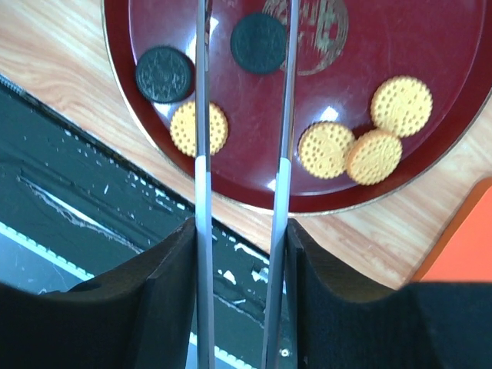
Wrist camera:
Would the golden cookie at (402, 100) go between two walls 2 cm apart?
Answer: no
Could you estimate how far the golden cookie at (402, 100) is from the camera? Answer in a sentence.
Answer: I'd say 26.4 cm.
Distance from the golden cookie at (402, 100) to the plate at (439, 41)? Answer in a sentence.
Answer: My estimate is 5.5 cm.
